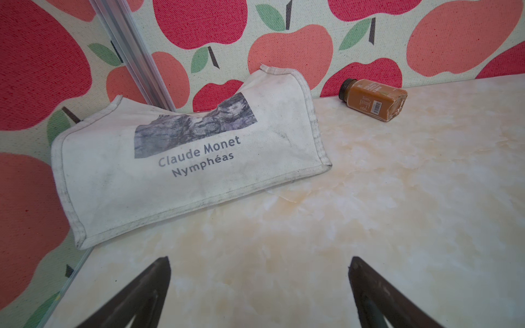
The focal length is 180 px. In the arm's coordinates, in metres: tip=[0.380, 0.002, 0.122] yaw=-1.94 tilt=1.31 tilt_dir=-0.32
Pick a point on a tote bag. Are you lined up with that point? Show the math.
Tote bag: pixel (184, 158)
Going straight down, the gripper lands at: (277, 315)
Gap right in the picture ≈ -0.100 m
Gap up in the picture ≈ 0.142 m
Picture right, in the arm's axes = (cos(yaw), sin(yaw)) = (cos(-1.94), sin(-1.94)) = (-0.361, -0.933)
Picture up, in the arm's axes = (-sin(yaw), cos(yaw)) = (0.933, -0.361)
Move = gap right × picture right + gap up × picture up = -0.100 × (-0.361, -0.933) + 0.142 × (0.933, -0.361) = (0.169, 0.042) m
Goal = tip + move = (0.380, 0.002) + (0.169, 0.042) = (0.549, 0.044) m
Distance to move = √(0.169² + 0.042²) = 0.174 m
Lined up (within 0.02 m)? 0.174 ≥ 0.02, so no
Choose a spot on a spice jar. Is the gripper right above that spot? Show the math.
Spice jar: pixel (372, 99)
Going straight down, the gripper lands at: (277, 315)
Gap right in the picture ≈ 0.198 m
Gap up in the picture ≈ 0.274 m
Picture right, in the arm's axes = (cos(yaw), sin(yaw)) = (cos(-1.94), sin(-1.94)) = (-0.361, -0.933)
Picture up, in the arm's axes = (-sin(yaw), cos(yaw)) = (0.933, -0.361)
Move = gap right × picture right + gap up × picture up = 0.198 × (-0.361, -0.933) + 0.274 × (0.933, -0.361) = (0.184, -0.284) m
Goal = tip + move = (0.380, 0.002) + (0.184, -0.284) = (0.564, -0.282) m
Distance to move = √(0.184² + (-0.284)²) = 0.338 m
Lined up (within 0.02 m)? 0.338 ≥ 0.02, so no
